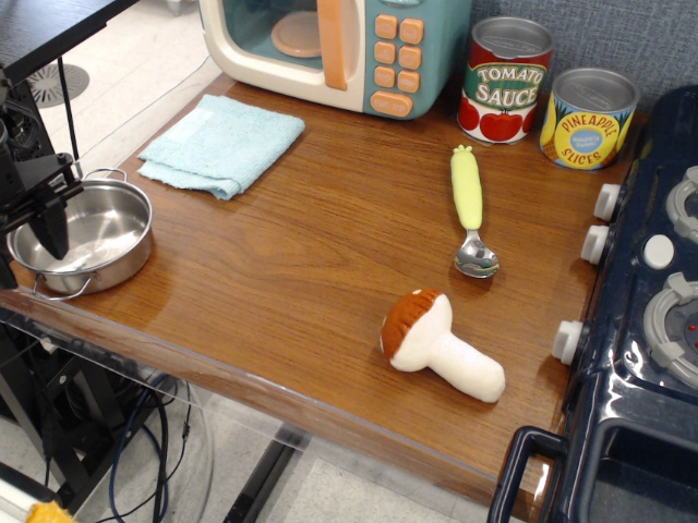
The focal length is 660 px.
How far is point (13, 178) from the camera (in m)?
0.393
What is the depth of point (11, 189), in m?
0.396
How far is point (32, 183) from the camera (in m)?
0.409
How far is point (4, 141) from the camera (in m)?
0.370
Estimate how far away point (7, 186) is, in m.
0.393
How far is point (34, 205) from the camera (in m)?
0.423
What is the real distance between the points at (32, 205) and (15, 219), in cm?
1.3
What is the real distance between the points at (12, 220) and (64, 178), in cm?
4.2
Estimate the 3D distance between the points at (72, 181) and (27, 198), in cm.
3.0
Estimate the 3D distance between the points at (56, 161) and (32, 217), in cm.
3.9
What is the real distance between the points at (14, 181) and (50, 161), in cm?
3.4
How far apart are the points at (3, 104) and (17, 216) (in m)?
0.079
